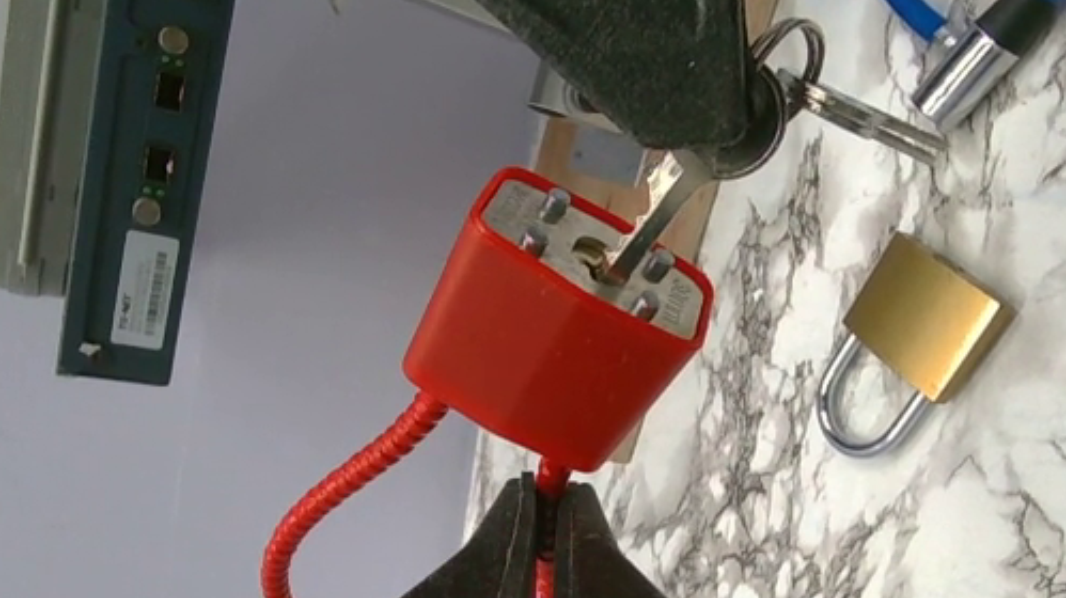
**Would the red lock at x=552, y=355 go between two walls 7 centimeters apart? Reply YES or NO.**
YES

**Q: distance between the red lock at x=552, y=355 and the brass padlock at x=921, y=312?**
Roughly 29.9 centimeters

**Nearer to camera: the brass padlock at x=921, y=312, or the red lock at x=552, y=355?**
The red lock

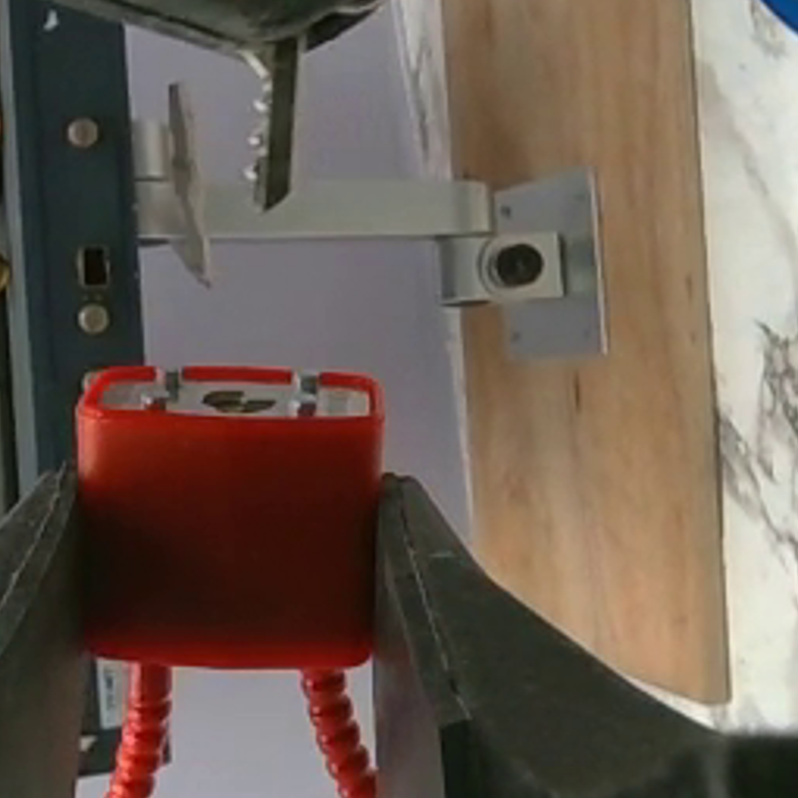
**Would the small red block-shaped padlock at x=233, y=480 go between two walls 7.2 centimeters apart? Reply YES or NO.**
YES

